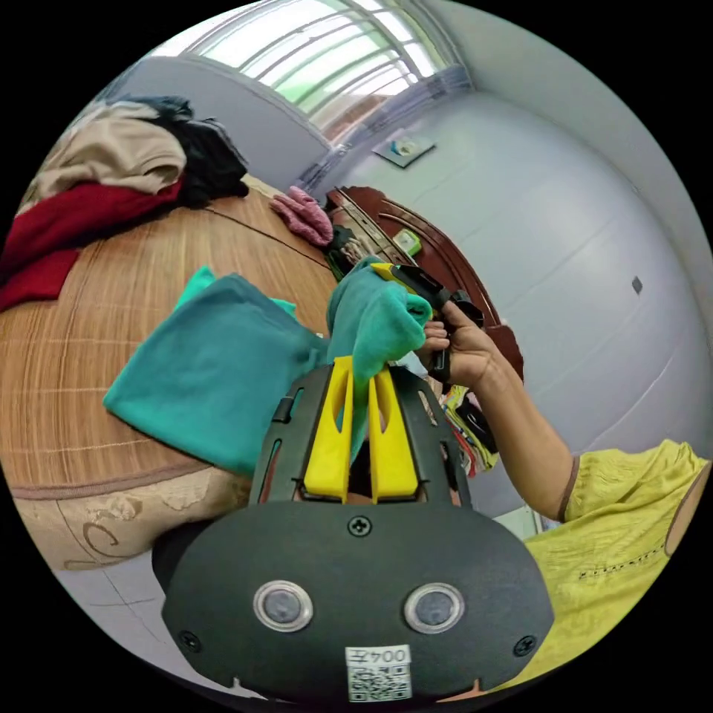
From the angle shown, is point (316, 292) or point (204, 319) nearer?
point (204, 319)

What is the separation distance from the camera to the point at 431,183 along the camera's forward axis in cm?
134.8

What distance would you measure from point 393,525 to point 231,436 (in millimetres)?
250

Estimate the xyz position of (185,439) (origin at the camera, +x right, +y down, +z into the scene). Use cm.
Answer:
(-19.7, 8.7, 18.0)

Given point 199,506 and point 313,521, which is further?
point 199,506

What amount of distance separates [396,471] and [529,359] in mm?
1521

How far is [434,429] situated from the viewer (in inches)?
3.11

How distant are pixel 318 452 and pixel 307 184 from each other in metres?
2.685

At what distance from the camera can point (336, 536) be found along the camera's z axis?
0.043 m

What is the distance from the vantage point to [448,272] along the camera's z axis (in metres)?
1.299

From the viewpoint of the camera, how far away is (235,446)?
0.223 meters

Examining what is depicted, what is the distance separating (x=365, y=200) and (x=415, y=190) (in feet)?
1.533

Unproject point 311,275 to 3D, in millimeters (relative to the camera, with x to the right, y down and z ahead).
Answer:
(-186, -349, 783)

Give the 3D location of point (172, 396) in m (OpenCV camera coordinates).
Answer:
(-0.217, 0.040, 0.185)

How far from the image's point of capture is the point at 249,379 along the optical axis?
0.931 ft

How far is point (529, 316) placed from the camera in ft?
3.573

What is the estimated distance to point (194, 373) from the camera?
0.222 metres

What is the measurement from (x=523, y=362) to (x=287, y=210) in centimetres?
160.2

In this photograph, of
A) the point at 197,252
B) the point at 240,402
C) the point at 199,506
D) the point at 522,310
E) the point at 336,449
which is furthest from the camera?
the point at 522,310

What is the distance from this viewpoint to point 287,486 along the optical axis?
0.059 meters

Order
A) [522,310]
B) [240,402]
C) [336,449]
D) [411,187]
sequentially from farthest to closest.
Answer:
[411,187]
[522,310]
[240,402]
[336,449]

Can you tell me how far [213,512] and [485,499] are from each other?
1706mm
